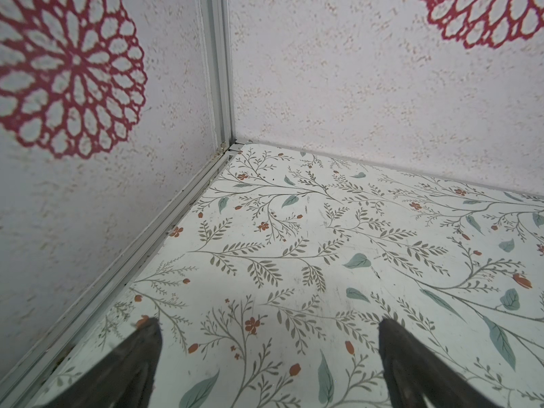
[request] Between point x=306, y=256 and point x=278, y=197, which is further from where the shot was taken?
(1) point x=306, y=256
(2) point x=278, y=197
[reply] (2) point x=278, y=197
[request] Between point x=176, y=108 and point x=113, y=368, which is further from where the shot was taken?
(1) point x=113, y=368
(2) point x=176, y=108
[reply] (2) point x=176, y=108
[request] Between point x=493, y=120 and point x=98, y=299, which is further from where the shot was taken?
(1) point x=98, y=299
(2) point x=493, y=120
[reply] (2) point x=493, y=120
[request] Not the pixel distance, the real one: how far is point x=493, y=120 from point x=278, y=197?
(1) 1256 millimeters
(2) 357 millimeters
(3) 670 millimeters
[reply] (2) 357 millimeters
